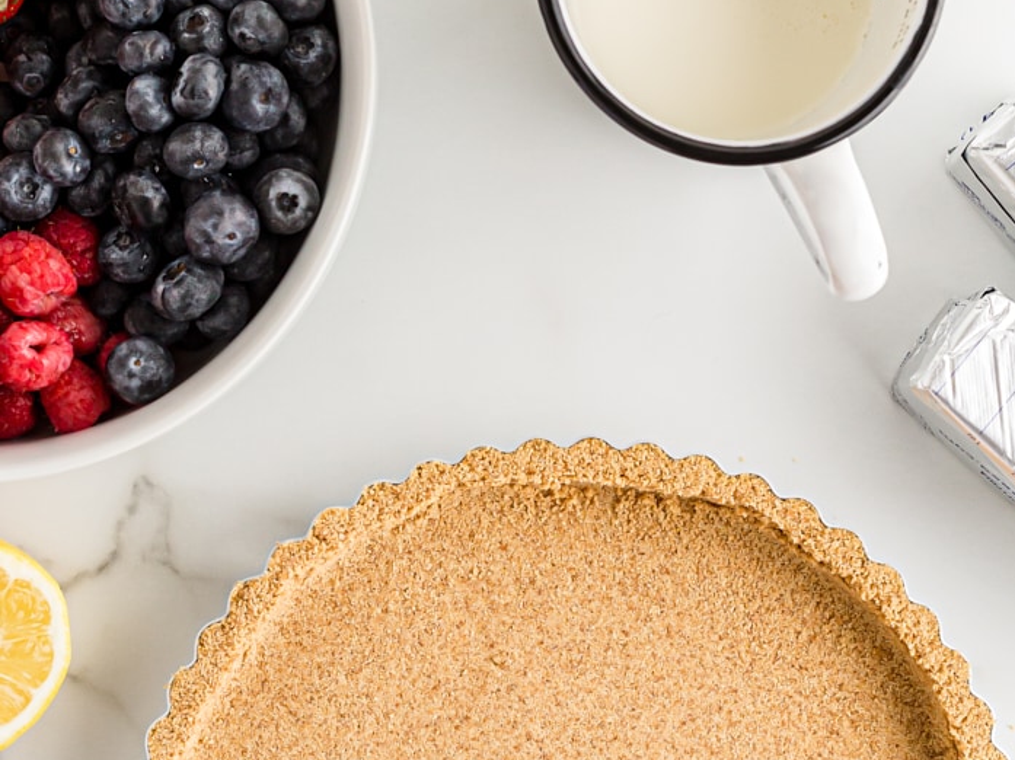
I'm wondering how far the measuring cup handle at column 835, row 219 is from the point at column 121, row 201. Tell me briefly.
Estimated: 0.175 metres.
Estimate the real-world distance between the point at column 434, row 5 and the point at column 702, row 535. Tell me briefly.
Just about 0.166 metres.
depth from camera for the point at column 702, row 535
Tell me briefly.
Looks like 0.558 metres.
